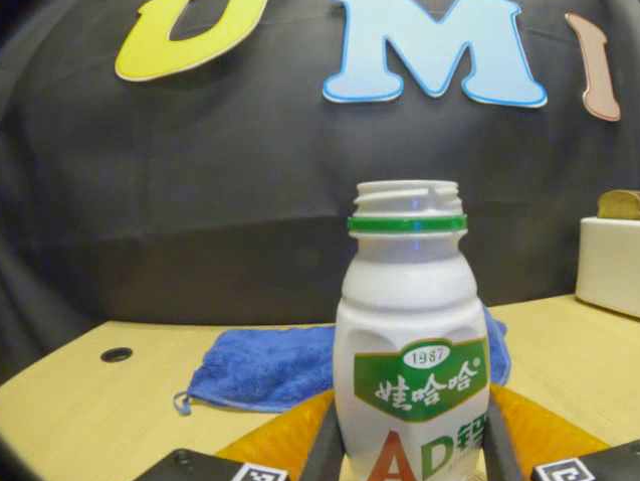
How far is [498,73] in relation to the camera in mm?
417

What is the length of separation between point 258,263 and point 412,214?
1.417 feet

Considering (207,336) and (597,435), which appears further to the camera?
(207,336)

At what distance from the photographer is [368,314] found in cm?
9.2

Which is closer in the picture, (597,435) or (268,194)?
(597,435)

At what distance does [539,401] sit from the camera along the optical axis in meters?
0.204

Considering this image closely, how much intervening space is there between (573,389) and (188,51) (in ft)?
2.629

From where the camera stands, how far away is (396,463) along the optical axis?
90 millimetres

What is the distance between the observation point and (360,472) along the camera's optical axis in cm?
10.4

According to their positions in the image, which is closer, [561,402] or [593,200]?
[561,402]

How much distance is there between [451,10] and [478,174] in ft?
1.243

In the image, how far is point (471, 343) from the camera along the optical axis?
0.086 m

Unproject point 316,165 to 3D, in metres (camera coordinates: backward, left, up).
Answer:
(-0.470, 0.008, 0.126)

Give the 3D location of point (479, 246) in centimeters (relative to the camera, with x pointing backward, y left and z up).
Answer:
(-46.3, -25.2, -0.9)

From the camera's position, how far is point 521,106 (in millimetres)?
422

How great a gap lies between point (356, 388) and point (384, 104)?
1.541 ft

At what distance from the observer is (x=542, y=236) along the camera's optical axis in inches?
17.75
